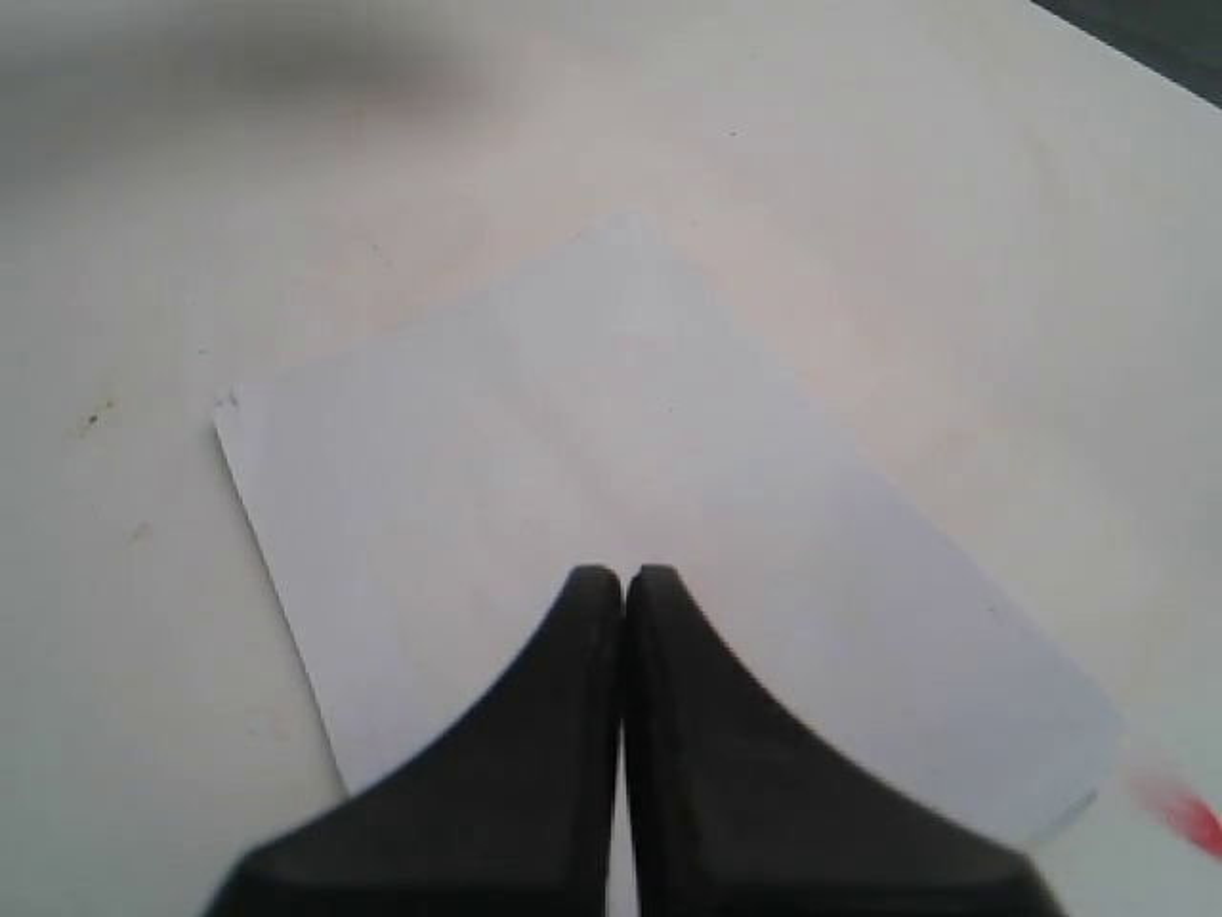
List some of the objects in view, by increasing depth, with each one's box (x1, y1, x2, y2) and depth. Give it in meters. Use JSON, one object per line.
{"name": "red object", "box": [1130, 774, 1222, 862], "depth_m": 0.293}
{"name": "white paper sheet", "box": [216, 216, 1119, 842], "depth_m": 0.378}

